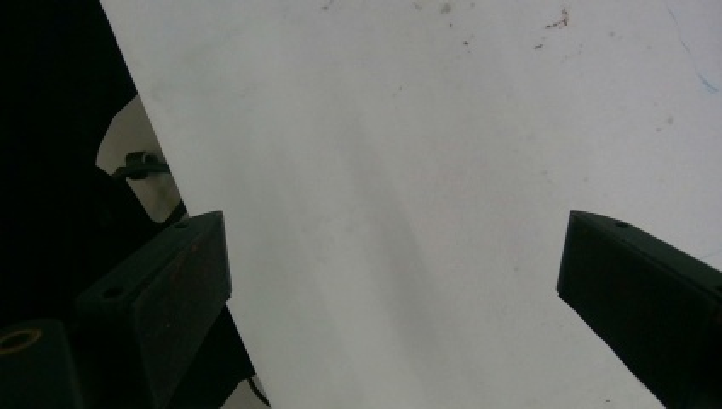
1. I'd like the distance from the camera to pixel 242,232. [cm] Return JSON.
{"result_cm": 21.8}
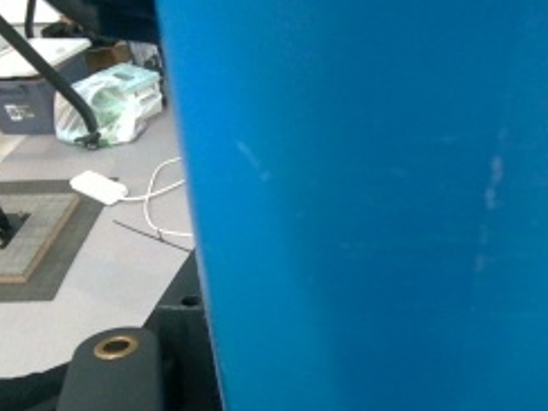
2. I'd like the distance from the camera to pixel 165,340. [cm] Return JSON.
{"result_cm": 8.2}
